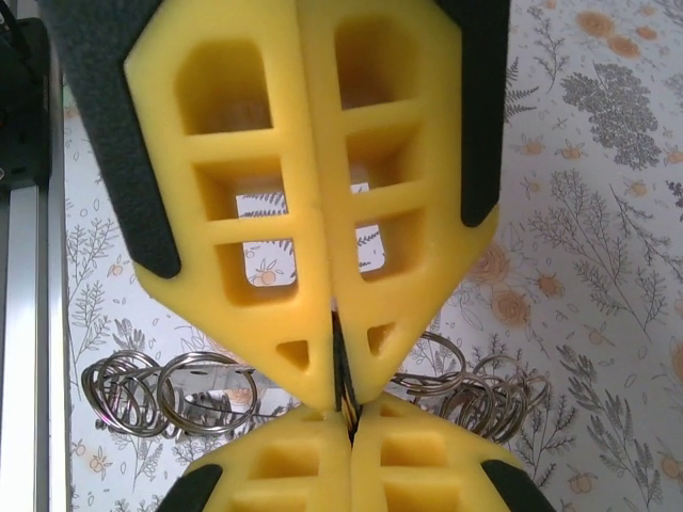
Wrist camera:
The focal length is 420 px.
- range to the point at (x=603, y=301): 315 millimeters
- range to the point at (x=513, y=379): 289 millimeters
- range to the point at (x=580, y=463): 268 millimeters
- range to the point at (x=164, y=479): 257 millimeters
